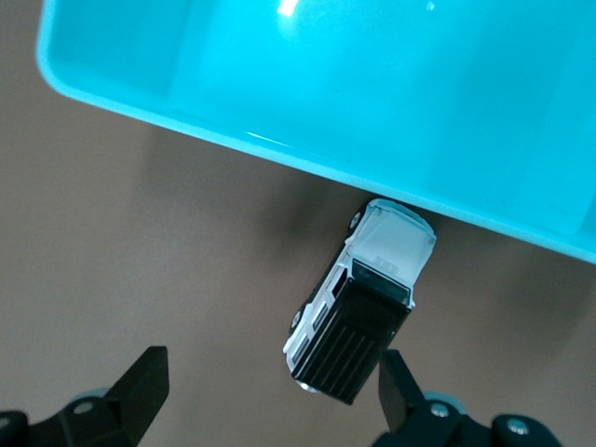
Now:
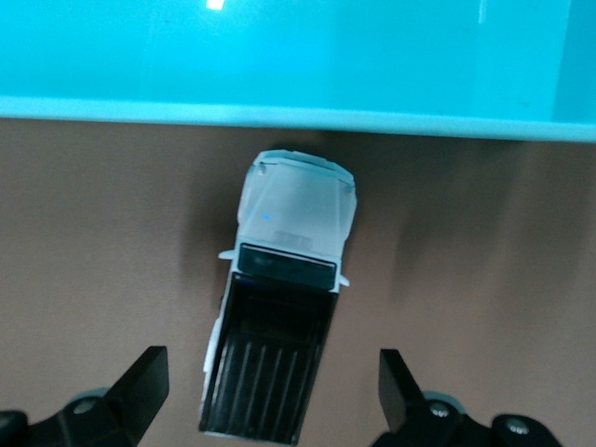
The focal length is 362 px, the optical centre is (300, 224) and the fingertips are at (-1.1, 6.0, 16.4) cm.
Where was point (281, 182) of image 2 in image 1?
[389, 225]
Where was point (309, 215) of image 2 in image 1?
[401, 252]
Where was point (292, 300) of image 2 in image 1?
[380, 306]
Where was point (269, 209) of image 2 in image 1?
[376, 241]
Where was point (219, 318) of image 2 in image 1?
[317, 300]
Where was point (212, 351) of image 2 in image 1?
[310, 322]
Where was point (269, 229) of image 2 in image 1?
[373, 254]
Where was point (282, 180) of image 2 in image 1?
[390, 223]
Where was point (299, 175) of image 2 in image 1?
[401, 223]
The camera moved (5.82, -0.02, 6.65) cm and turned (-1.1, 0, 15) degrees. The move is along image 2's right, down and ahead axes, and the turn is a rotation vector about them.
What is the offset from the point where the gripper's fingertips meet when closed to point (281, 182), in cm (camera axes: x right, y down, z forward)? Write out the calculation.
Match in image 1: (389, 225)
Lens distortion: small
With the camera's turn undone = (389, 225) rotated by (1.1, 0, -15) degrees = (385, 195)
Parallax in x = 385 - 281 = 104 px
Pixels from centre = 385 - 300 = 85 px
Depth = (focal length * move right - pixels from centre * move ahead) / parallax = (362 * 5.82 - 85 * 6.65) / 104 = (2106.84 - 565.25) / 104 = 1541.59 / 104 = 14.8 cm
Right of the camera = (x - centre x) * depth / focal length = (281 - 300) * 14.8 / 362 = -0.8 cm
Down from the camera = (y - centre y) * depth / focal length = (182 - 224) * 14.8 / 362 = -1.7 cm
From the fingertips = (right, down, depth) - fingertips = (-0.8, -1.7, 14.8) - (-1.1, 6.0, 16.4) = (0.3, -7.7, -1.6) cm
If I closed now, would that point be between the fingertips? no
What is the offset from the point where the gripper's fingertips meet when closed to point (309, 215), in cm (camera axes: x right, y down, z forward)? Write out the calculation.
Match in image 1: (401, 252)
Lens distortion: small
With the camera's turn undone = (401, 252) rotated by (1.1, 0, -15) degrees = (404, 218)
Parallax in x = 404 - 309 = 95 px
Pixels from centre = 404 - 300 = 104 px
Depth = (focal length * move right - pixels from centre * move ahead) / parallax = (362 * 5.82 - 104 * 6.65) / 95 = (2106.84 - 691.6) / 95 = 1415.24 / 95 = 14.9 cm
Right of the camera = (x - centre x) * depth / focal length = (309 - 300) * 14.9 / 362 = 0.4 cm
Down from the camera = (y - centre y) * depth / focal length = (215 - 224) * 14.9 / 362 = -0.4 cm
From the fingertips = (right, down, depth) - fingertips = (0.4, -0.4, 14.9) - (-1.1, 6.0, 16.4) = (1.5, -6.4, -1.5) cm
If I closed now, would that point be between the fingertips? no
